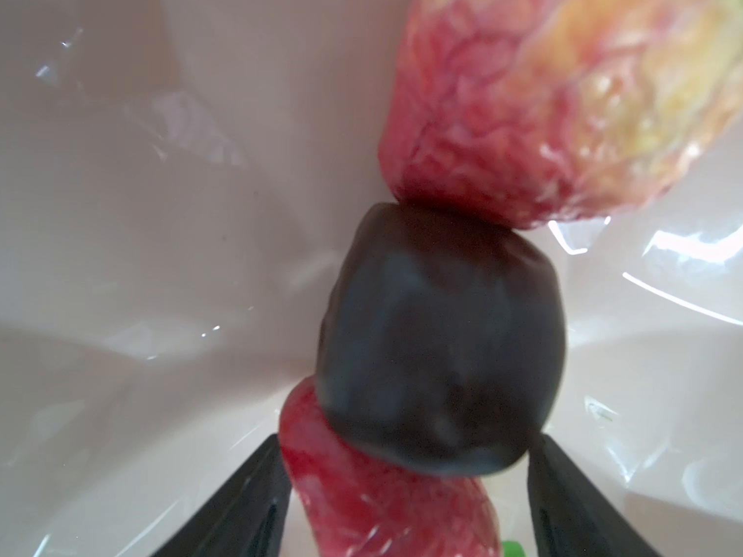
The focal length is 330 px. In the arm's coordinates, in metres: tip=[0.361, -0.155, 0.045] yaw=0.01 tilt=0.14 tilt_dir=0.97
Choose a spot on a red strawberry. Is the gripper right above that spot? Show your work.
Red strawberry: at (388, 509)
Where the gripper would land: (402, 458)
Gap right in the image ~ -0.005 m
Gap up in the image ~ 0.007 m, after correcting for the viewing angle (in raw pixels, the point is below the landing spot)
Image right, in the arm's axes = (cos(yaw), sin(yaw)) = (cos(0.01), sin(0.01)) = (1.000, 0.010)
Image up, in the arm's axes = (-sin(yaw), cos(yaw)) = (-0.010, 1.000)
Move = gap right * image right + gap up * image up = -0.005 * (1.000, 0.010) + 0.007 * (-0.010, 1.000) = (-0.005, 0.007) m
New position = tip + move = (0.361, -0.155) + (-0.005, 0.007) = (0.356, -0.148) m
Distance to move = sqrt((-0.005)**2 + 0.007**2) = 0.009 m
Lined up (within 0.02 m)? 0.009 < 0.02, so yes
